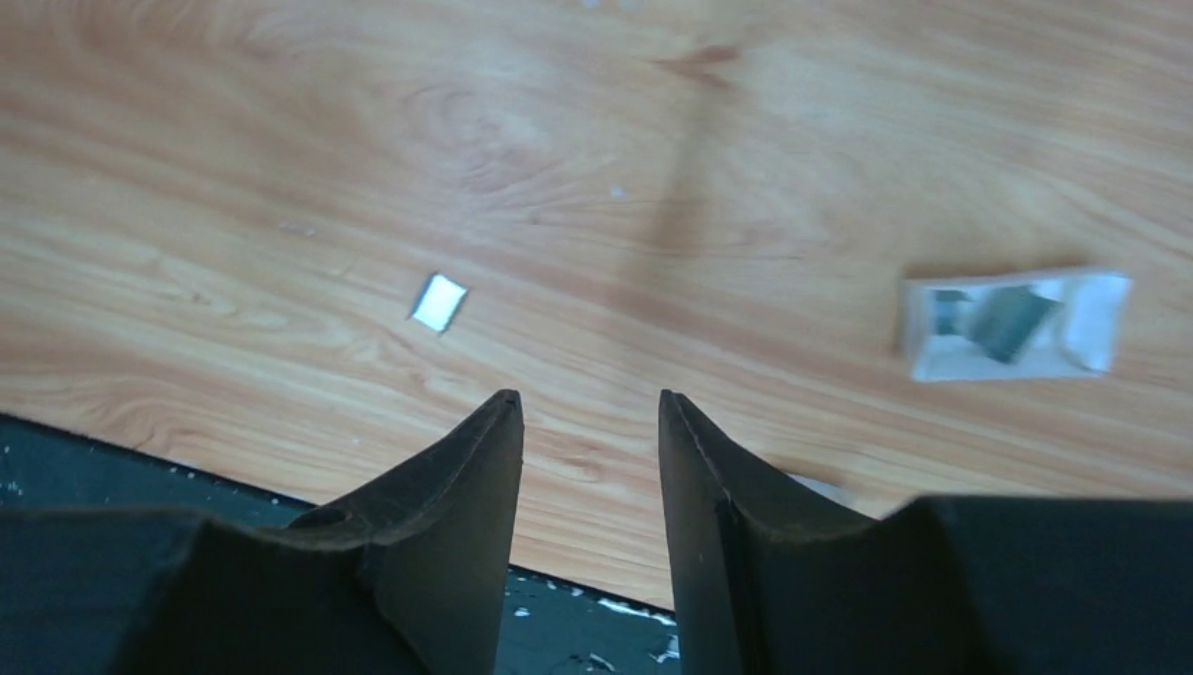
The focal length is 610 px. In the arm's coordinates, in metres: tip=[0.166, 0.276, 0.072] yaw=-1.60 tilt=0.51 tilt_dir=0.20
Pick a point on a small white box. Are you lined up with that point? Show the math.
Small white box: pixel (1008, 326)
Going straight down, the gripper lands at: (598, 320)
Error right in the image ≈ 0.126 m
Error up in the image ≈ 0.006 m
Image right, in the arm's axes = (cos(yaw), sin(yaw)) = (cos(-1.60), sin(-1.60)) = (-0.029, -1.000)
Image up, in the arm's axes = (-sin(yaw), cos(yaw)) = (1.000, -0.029)
Move = error right × image right + error up × image up = 0.126 × (-0.029, -1.000) + 0.006 × (1.000, -0.029) = (0.002, -0.126) m
New position = tip + move = (0.166, 0.276) + (0.002, -0.126) = (0.168, 0.150) m
Distance to move = √(0.002² + (-0.126)²) = 0.126 m
Lined up (within 0.02 m)? 0.126 ≥ 0.02, so no
